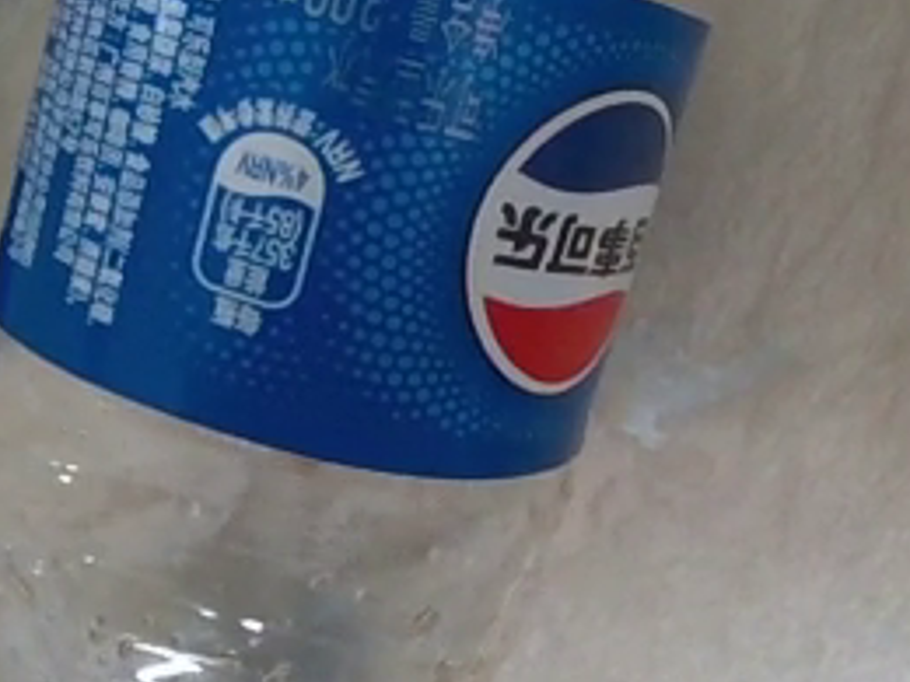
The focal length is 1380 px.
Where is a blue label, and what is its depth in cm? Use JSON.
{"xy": [344, 152], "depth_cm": 10.2}
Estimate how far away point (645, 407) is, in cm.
15.8
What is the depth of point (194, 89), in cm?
10.1
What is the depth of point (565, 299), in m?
0.113
